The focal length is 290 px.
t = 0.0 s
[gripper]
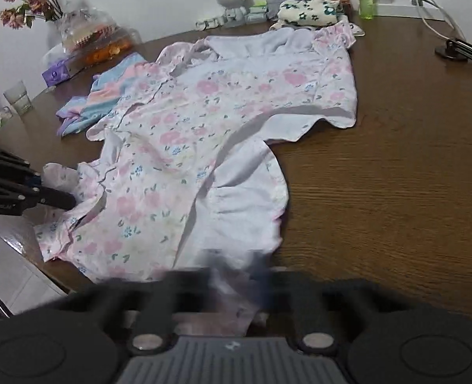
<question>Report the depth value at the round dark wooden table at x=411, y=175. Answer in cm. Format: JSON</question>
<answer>{"result_cm": 20.0}</answer>
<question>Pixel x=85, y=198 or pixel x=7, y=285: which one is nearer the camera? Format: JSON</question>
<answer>{"result": "pixel x=85, y=198"}</answer>
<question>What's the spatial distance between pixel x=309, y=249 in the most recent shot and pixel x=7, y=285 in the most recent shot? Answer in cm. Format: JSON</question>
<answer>{"result_cm": 175.0}</answer>
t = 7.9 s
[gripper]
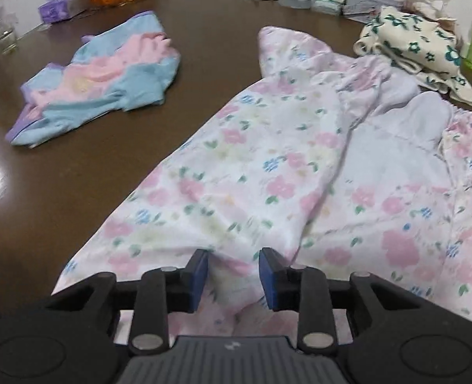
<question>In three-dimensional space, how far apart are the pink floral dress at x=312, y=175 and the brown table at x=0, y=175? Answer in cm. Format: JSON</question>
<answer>{"result_cm": 31.3}</answer>
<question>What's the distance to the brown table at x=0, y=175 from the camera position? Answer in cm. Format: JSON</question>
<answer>{"result_cm": 24.3}</answer>
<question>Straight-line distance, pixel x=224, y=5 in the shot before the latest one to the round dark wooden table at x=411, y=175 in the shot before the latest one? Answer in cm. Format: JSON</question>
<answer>{"result_cm": 70.4}</answer>
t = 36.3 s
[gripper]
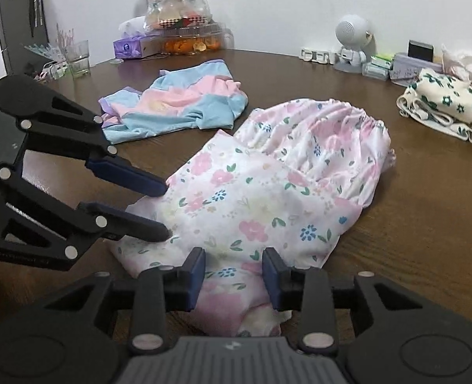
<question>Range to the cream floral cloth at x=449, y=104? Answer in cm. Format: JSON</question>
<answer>{"result_cm": 30.4}</answer>
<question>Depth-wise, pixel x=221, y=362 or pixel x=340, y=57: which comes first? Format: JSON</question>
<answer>{"result": "pixel x=221, y=362"}</answer>
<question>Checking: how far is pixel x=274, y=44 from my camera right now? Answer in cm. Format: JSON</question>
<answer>{"result_cm": 74.5}</answer>
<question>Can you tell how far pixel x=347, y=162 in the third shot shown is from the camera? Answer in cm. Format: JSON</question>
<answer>{"result_cm": 21.9}</answer>
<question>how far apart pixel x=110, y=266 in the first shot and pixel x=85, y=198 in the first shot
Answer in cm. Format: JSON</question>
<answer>{"result_cm": 10.4}</answer>
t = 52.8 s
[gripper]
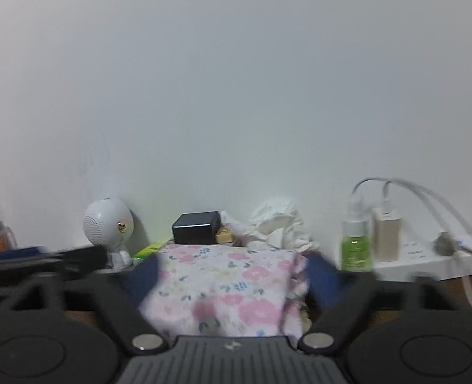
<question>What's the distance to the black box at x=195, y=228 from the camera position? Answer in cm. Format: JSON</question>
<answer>{"result_cm": 35.5}</answer>
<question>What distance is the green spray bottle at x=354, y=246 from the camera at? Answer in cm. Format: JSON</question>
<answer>{"result_cm": 28.3}</answer>
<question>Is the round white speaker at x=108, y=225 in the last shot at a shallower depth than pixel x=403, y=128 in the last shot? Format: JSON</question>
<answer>{"result": false}</answer>
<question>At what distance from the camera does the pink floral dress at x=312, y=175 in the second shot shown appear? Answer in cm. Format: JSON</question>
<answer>{"result_cm": 18.6}</answer>
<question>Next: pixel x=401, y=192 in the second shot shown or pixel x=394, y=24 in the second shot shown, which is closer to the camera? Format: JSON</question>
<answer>{"result": "pixel x=401, y=192 in the second shot shown"}</answer>
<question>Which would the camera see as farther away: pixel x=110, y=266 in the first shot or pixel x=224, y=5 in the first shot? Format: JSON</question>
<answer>{"result": "pixel x=224, y=5 in the first shot"}</answer>
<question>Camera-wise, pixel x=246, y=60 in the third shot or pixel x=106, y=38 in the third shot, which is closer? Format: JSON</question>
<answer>{"result": "pixel x=246, y=60 in the third shot"}</answer>
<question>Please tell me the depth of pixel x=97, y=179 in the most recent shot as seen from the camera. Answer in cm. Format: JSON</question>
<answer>{"result_cm": 46.6}</answer>
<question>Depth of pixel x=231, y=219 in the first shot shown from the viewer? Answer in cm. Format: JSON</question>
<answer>{"result_cm": 21.4}</answer>
